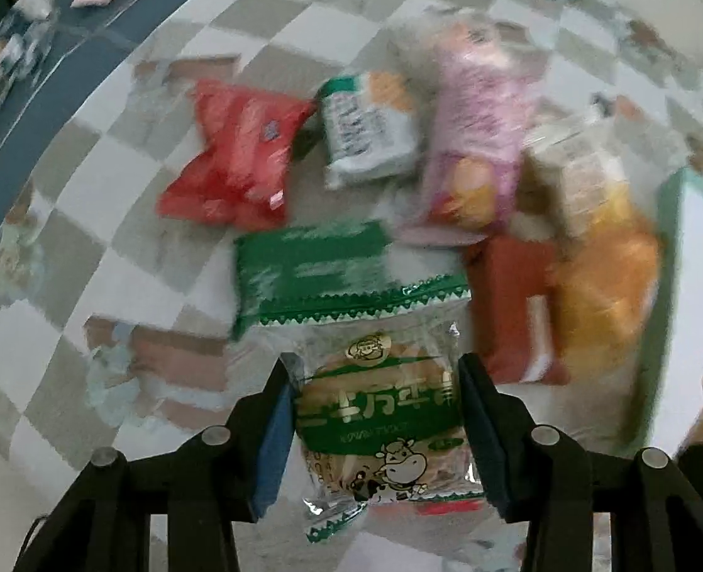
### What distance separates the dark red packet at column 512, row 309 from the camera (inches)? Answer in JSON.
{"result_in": 7}

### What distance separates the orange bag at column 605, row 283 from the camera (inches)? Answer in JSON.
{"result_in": 5}

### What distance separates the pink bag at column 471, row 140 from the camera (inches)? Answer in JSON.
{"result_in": 7}

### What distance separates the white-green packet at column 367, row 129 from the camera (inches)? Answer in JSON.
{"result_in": 8}

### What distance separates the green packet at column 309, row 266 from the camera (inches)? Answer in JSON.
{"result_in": 7}

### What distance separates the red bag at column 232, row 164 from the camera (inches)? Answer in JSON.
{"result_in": 7}

